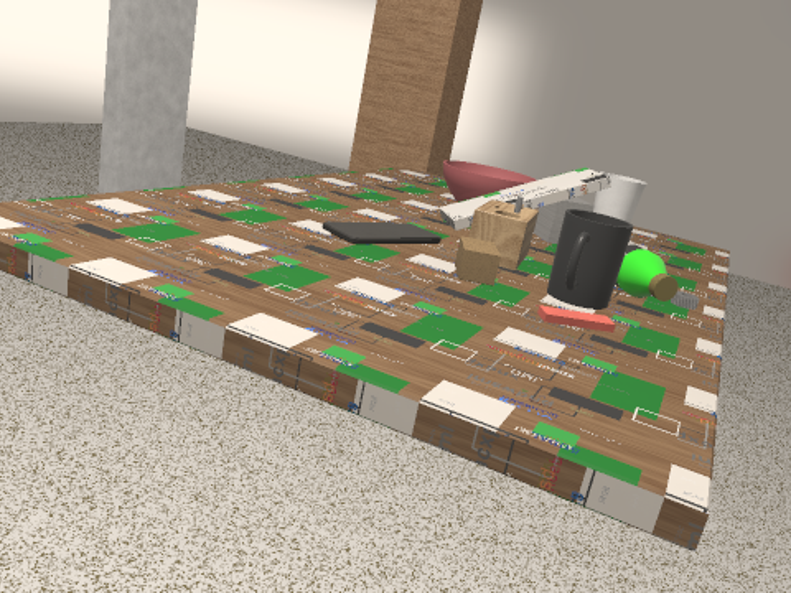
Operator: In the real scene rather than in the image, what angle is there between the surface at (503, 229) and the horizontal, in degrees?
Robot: 90
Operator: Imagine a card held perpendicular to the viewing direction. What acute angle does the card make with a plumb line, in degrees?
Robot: 18
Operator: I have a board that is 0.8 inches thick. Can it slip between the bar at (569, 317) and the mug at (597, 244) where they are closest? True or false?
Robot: true
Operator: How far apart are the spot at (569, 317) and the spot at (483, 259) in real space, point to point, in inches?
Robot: 4.9
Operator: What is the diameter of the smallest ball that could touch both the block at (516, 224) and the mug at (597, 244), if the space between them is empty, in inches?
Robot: 2.4
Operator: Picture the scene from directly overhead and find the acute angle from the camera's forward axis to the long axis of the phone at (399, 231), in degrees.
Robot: 48
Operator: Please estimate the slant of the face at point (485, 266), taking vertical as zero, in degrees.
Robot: 0
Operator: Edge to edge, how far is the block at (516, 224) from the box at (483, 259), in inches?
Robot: 1.5
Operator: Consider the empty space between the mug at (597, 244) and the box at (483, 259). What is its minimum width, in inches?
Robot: 2.5
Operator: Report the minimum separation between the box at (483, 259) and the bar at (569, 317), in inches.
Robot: 3.2
